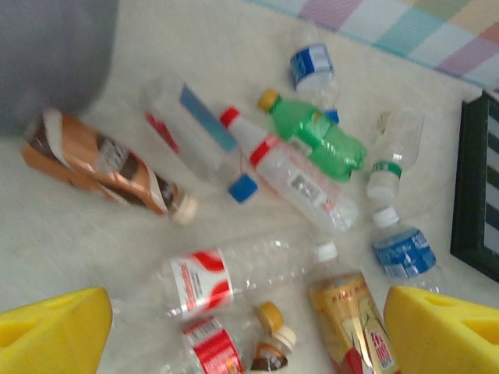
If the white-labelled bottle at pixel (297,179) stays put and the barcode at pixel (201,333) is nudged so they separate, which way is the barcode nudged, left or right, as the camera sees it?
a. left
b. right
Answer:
a
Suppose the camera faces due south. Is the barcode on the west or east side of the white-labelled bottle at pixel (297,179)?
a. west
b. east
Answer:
b
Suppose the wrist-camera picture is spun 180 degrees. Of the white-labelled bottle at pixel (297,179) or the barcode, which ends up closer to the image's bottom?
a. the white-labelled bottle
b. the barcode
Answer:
a
